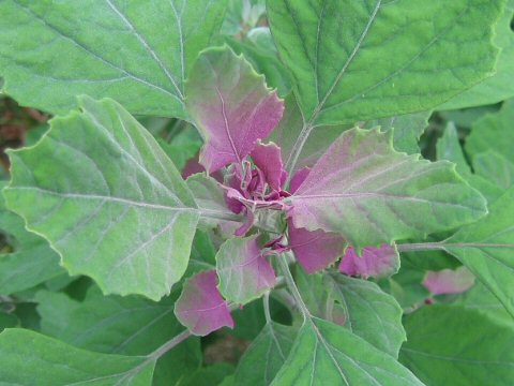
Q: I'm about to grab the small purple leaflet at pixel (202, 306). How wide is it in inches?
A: 0.5
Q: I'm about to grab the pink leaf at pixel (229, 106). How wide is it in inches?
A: 0.9
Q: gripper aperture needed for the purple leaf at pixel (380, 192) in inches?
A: 1.0
